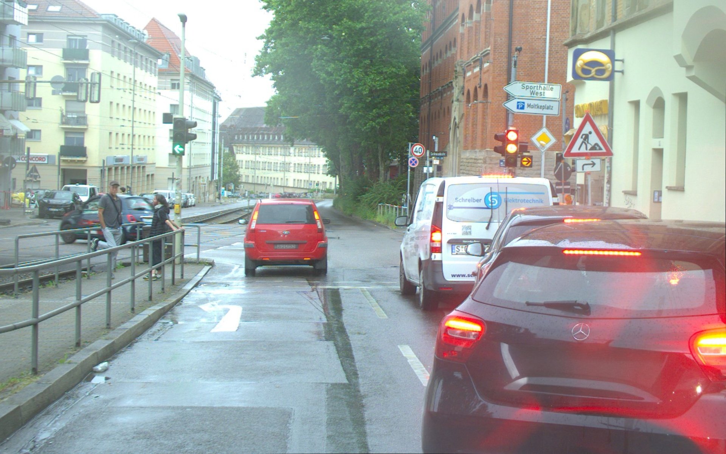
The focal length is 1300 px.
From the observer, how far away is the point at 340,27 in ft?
261

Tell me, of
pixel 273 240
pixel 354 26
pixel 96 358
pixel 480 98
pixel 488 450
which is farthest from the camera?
pixel 354 26

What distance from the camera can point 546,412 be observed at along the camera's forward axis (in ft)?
18.6

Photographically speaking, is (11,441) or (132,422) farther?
(132,422)

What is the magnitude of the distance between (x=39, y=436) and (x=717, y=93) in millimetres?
16489

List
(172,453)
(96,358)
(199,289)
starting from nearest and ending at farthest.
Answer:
1. (172,453)
2. (96,358)
3. (199,289)

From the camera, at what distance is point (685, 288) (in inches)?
216

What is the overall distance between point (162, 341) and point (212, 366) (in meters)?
2.18

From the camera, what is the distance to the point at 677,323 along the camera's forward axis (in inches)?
216

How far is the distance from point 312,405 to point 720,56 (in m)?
12.9

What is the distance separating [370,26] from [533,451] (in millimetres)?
72905

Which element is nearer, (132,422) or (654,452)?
(654,452)

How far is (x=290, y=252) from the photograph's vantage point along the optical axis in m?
25.0

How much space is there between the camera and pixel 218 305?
18406 millimetres

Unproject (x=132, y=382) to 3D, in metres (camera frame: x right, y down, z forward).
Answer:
(-1.86, 1.30, 10.57)

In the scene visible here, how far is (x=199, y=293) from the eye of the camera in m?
20.9

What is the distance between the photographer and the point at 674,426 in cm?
542

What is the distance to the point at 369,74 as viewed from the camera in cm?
7700

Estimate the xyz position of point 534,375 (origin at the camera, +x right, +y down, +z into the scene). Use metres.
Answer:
(0.75, 0.66, 5.59)

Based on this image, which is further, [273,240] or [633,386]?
[273,240]

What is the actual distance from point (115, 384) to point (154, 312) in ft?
18.3

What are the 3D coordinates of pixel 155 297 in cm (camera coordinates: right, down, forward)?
(-304, 110, 1921)

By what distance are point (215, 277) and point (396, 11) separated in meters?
54.4
